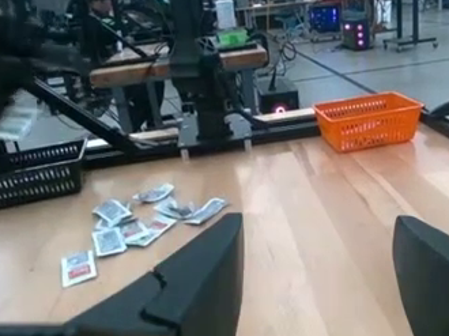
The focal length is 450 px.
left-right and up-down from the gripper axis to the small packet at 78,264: left 21.7 cm, down 19.7 cm
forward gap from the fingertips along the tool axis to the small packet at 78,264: 29.8 cm
